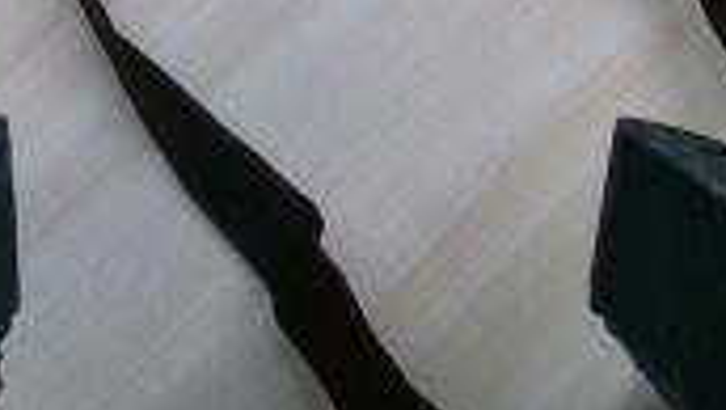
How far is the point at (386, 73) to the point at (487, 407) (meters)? 0.057 m
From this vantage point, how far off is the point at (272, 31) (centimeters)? 16.1 cm
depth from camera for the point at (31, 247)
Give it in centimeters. 14.4 cm
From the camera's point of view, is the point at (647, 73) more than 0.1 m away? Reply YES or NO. YES
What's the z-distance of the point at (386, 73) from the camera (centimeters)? 15.9 cm
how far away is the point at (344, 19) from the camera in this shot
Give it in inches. 6.4 in
